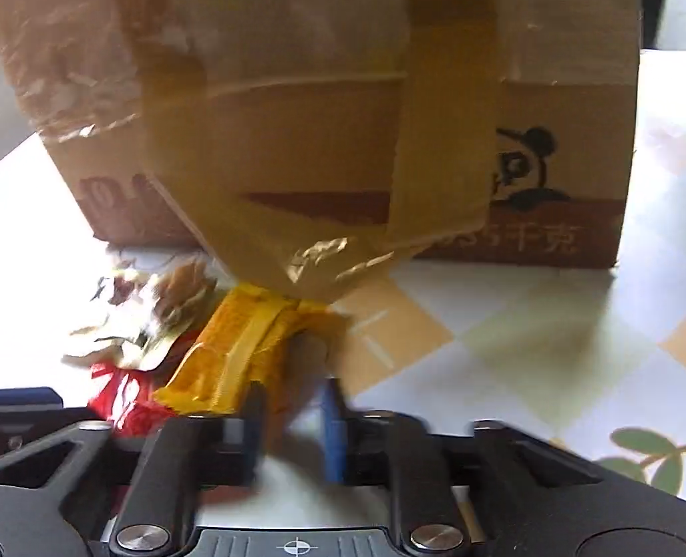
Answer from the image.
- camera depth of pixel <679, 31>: 33.3 in
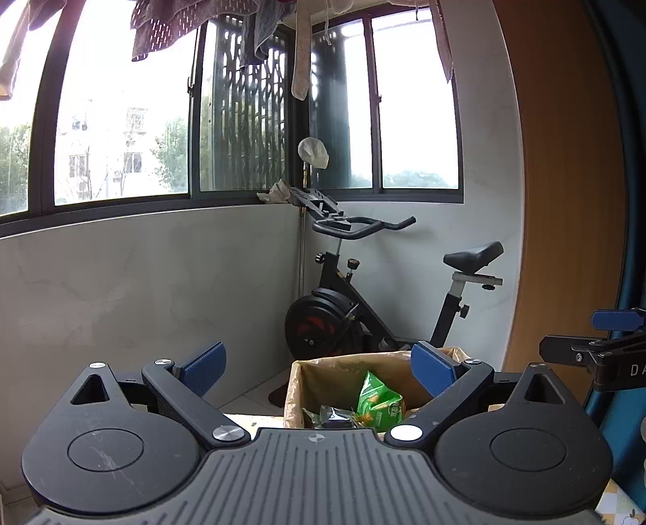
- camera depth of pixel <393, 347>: 47.9 in
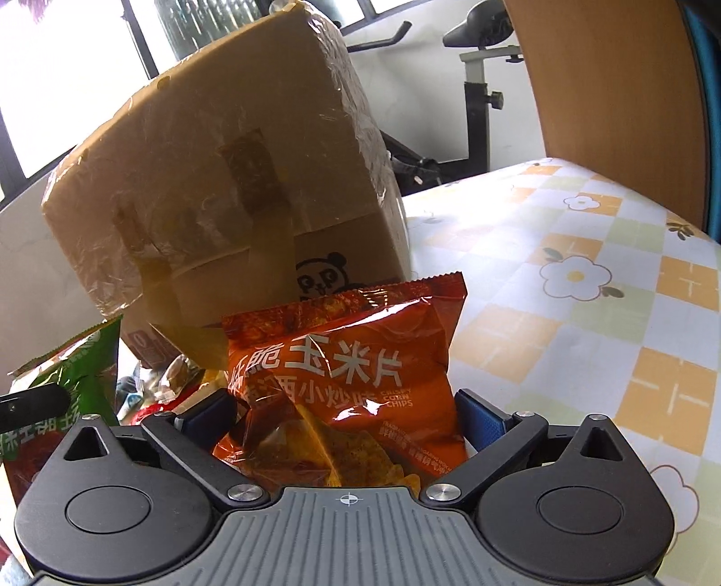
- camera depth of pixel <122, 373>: 14.0 in
